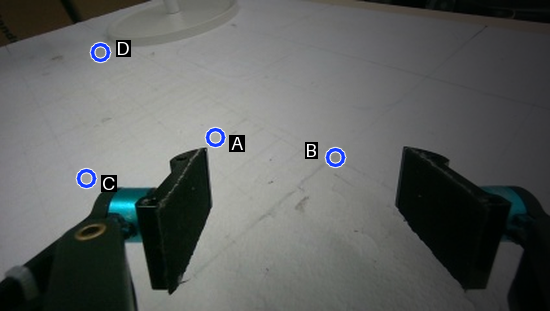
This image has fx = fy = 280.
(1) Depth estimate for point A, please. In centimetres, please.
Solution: Roughly 20.7 cm.
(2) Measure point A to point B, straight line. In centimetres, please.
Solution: Roughly 8.8 cm.
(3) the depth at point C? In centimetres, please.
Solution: Roughly 19.3 cm.
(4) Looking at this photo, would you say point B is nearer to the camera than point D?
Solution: Yep.
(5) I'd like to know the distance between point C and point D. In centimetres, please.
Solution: Roughly 28.0 cm.
